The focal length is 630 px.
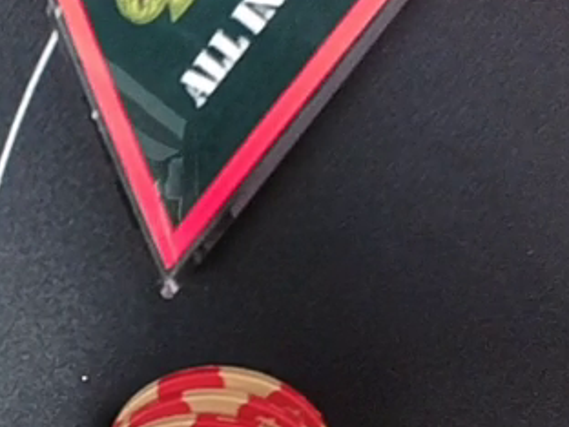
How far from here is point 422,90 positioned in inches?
3.70

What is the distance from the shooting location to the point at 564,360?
0.340ft

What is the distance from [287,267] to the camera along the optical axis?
98 millimetres

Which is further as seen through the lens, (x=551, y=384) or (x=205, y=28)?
(x=551, y=384)

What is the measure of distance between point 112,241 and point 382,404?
5.3cm

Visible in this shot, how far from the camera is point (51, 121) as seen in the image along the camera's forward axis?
3.63 inches

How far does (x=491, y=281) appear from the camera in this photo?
3.93 inches

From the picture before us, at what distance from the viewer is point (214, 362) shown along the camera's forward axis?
100 millimetres

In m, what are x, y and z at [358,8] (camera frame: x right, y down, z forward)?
(0.010, -0.028, 0.081)

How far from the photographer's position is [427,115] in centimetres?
9.5

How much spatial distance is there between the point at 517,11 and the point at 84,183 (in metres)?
0.074

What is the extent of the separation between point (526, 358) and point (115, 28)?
0.086m

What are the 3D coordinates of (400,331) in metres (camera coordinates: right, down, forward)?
(0.019, 0.019, 0.101)

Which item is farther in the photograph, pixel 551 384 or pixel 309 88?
pixel 551 384

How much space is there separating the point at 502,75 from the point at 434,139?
0.015 meters

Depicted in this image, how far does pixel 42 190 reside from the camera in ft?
0.308

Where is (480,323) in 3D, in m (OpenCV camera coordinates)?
(0.033, 0.019, 0.101)

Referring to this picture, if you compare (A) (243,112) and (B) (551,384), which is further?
(B) (551,384)

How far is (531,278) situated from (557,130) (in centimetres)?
2.5

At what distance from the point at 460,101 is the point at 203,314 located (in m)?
0.053

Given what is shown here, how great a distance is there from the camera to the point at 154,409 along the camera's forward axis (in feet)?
0.314
